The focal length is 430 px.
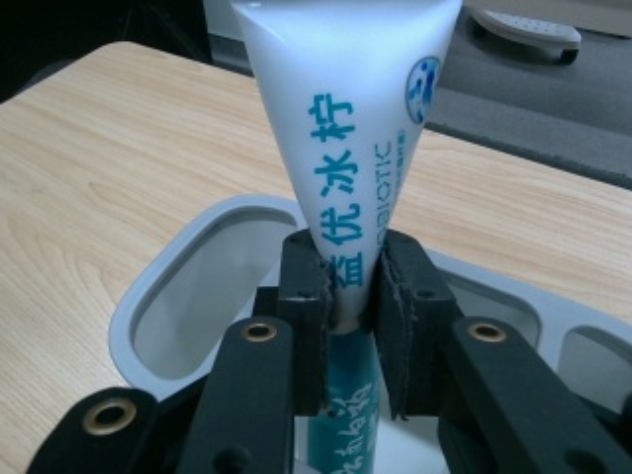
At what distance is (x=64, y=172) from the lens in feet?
1.089

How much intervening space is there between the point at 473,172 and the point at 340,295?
267 millimetres

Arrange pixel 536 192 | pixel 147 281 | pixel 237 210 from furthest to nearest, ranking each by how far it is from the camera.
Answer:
pixel 536 192 → pixel 237 210 → pixel 147 281

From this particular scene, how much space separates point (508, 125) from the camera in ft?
4.355

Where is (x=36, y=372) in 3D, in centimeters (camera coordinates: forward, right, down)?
(23.2, -15.4, 7.4)

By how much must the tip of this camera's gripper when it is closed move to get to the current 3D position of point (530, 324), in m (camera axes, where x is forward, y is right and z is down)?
(0.011, 0.054, 0.019)

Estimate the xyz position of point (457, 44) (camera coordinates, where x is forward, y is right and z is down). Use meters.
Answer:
(1.646, 0.542, -0.739)

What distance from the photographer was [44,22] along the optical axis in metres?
1.276

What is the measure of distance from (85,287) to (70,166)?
12.3cm

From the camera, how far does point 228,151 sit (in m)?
0.345

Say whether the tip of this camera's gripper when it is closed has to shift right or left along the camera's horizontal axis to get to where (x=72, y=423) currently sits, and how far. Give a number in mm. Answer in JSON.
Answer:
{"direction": "left", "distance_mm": 38}

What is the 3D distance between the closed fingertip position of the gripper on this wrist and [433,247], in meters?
0.183

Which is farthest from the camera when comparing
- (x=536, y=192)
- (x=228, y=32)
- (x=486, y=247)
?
(x=228, y=32)

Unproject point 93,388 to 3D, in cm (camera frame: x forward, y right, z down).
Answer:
(22.7, -11.9, 8.1)

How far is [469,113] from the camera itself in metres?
1.371

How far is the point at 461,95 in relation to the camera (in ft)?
4.706

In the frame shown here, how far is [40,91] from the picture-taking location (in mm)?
407

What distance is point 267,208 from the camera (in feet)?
0.497

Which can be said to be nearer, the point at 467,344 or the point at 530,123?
the point at 467,344

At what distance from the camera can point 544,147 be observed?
1.257m

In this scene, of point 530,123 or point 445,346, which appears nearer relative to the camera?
point 445,346

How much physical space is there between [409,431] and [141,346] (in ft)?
0.458

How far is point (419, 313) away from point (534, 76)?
1.702m

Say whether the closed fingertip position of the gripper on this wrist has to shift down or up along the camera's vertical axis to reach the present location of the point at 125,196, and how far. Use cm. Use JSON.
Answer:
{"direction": "up", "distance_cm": 3.6}

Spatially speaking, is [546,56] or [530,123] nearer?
[530,123]

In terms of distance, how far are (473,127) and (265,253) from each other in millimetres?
1310

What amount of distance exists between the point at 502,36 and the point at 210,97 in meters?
1.512
